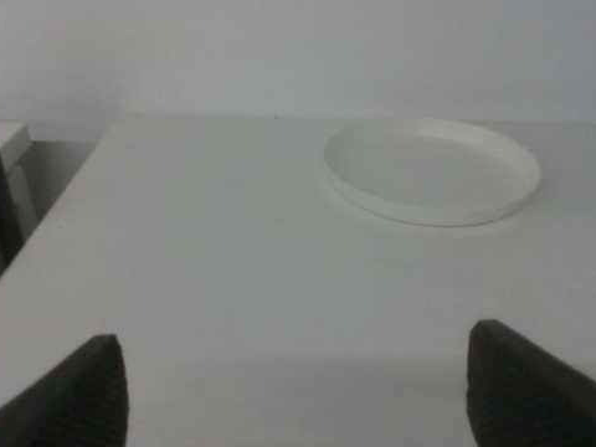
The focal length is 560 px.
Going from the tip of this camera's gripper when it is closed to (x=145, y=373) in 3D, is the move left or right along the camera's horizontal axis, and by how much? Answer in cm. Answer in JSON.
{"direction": "left", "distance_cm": 8.6}

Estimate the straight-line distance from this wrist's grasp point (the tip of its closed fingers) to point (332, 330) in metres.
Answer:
0.22

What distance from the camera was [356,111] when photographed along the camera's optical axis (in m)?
0.62

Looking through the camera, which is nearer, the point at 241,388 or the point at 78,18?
the point at 241,388

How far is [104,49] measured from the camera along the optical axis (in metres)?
0.59

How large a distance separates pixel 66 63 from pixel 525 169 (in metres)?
0.48

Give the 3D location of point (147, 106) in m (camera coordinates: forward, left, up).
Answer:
(0.628, 0.169, 0.131)

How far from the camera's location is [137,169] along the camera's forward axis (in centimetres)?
52.2

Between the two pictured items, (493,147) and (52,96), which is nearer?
(493,147)

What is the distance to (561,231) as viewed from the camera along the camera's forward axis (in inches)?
17.10

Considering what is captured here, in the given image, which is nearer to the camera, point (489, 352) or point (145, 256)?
point (489, 352)

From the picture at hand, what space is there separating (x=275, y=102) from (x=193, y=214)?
216 millimetres

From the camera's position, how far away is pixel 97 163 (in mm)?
533

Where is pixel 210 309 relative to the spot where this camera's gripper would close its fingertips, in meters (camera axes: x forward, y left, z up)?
(0.236, 0.058, -0.026)

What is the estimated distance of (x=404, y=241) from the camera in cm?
42.2

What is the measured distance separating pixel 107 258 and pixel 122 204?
0.08 m

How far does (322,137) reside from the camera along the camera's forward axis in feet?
1.94

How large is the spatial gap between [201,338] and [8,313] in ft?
0.41

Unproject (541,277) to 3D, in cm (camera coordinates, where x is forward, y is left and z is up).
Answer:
(38.5, -16.5, -3.7)

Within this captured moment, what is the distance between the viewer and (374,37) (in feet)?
1.89

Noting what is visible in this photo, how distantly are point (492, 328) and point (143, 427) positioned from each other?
0.22 metres

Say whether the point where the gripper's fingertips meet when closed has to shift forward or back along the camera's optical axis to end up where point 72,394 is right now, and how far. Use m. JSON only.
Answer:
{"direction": "back", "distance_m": 0.029}

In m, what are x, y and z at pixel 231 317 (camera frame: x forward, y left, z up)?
(0.349, 0.041, -0.058)

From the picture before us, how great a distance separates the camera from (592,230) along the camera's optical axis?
436 mm

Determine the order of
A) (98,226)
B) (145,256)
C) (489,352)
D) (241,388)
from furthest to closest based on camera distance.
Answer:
1. (98,226)
2. (145,256)
3. (241,388)
4. (489,352)

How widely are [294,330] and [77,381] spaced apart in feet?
0.83

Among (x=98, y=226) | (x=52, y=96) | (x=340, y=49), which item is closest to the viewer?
(x=98, y=226)
